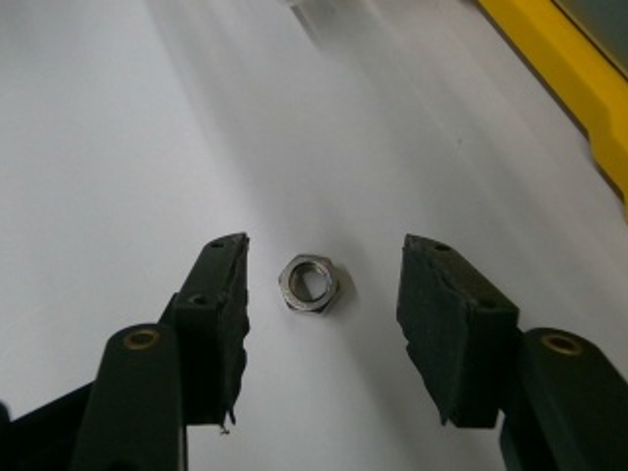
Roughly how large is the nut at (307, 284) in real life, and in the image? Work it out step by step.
Real size ~ 2.1 cm
Endpoints: (279, 284), (338, 284)
Size in the image = 338 - 279 = 59 px
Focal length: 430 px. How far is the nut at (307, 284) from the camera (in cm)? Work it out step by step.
Distance = focal length * real size / size in the image = 430 * 2.1 / 59 = 15.3 cm
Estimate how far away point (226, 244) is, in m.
0.101
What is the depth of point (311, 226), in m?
0.171
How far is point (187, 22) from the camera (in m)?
0.216
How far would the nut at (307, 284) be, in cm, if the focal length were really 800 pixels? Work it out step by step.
Distance = focal length * real size / size in the image = 800 * 2.1 / 59 = 28.5 cm
